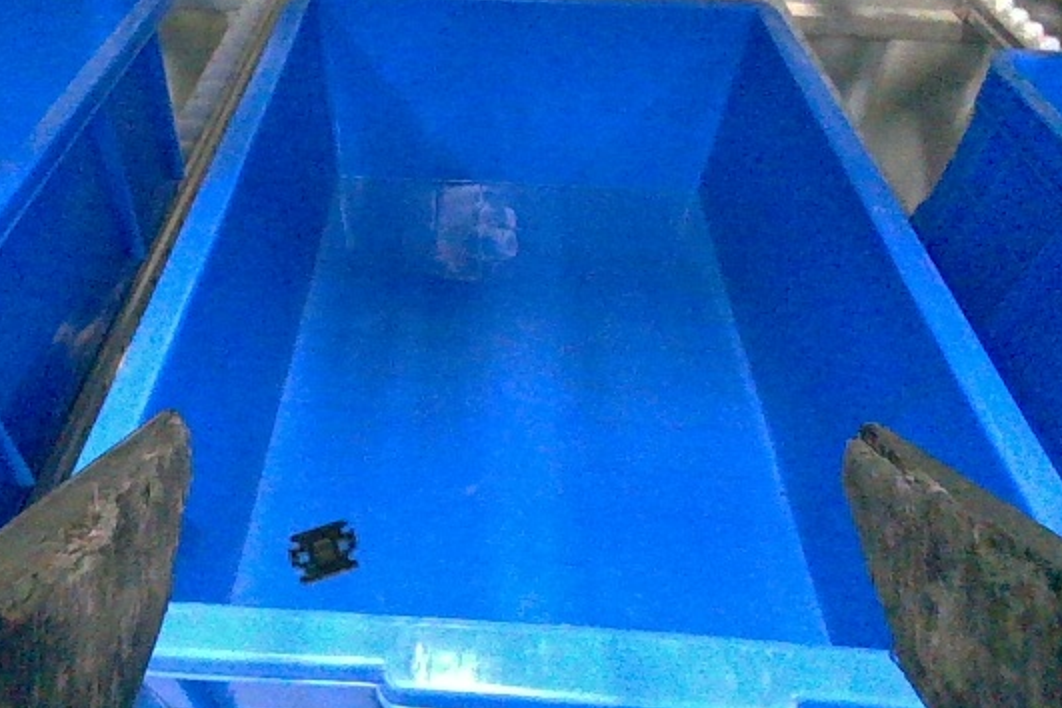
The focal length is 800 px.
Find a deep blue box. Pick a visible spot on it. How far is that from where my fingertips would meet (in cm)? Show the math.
Where the fingertips would meet: pixel (505, 436), depth ≈ 10.2 cm
Deep blue box: pixel (549, 285), depth ≈ 60.6 cm
Ahead = object depth - fingertip depth = 60.6 - 10.2 = 50.4 cm
Right of the fingertips ≈ 7.7 cm
Down from the fingertips ≈ -0.8 cm
Distance = sqrt(ahead^2 + right^2 + down^2) = sqrt(50.4^2 + 7.7^2 + (-0.8)^2) = 51.0 cm
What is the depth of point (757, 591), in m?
0.42
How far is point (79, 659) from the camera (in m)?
0.08
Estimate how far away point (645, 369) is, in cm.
54.3
